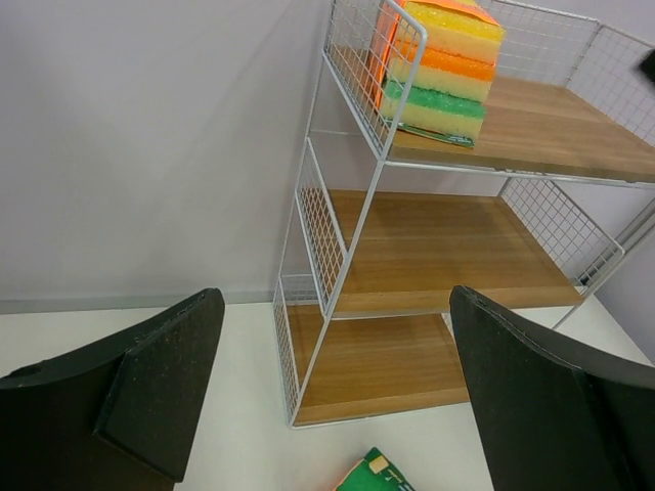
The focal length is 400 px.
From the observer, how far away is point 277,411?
534 millimetres

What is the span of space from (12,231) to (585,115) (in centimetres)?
67.3

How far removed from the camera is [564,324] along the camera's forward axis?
30.64 inches

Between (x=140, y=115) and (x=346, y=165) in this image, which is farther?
(x=346, y=165)

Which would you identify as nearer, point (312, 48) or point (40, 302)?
point (312, 48)

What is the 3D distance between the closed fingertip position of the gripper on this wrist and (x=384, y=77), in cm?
18.2

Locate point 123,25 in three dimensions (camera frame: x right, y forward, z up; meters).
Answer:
(-0.197, 0.371, 0.208)

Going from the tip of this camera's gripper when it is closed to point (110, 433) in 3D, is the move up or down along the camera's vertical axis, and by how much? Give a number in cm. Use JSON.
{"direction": "down", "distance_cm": 1.8}

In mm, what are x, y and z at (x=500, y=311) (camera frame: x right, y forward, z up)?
(48, 112, -18)

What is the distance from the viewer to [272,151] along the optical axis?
19.66 inches

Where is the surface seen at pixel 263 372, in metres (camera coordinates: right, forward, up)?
(-0.099, 0.570, -0.181)

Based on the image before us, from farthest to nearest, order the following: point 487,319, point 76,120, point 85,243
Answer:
1. point 85,243
2. point 76,120
3. point 487,319

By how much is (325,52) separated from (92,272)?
17.47 inches

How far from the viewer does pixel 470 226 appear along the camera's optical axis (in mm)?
500

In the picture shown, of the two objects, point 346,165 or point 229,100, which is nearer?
point 229,100

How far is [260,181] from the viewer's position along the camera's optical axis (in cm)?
52.5

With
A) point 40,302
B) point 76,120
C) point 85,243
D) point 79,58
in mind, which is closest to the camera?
point 79,58

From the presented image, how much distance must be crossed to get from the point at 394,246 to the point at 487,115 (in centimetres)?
16.8

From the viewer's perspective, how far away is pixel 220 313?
0.492ft

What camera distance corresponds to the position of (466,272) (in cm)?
43.4

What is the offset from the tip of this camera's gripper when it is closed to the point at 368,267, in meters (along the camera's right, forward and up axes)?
(0.036, 0.261, -0.003)

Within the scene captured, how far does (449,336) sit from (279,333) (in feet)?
0.94

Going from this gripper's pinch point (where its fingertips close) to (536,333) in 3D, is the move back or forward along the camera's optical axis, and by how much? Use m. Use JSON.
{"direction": "back", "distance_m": 0.054}

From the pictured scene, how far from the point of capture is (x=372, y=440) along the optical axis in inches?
21.00

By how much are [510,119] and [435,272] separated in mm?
166

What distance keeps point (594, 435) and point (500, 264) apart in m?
0.42

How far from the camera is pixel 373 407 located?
556 millimetres
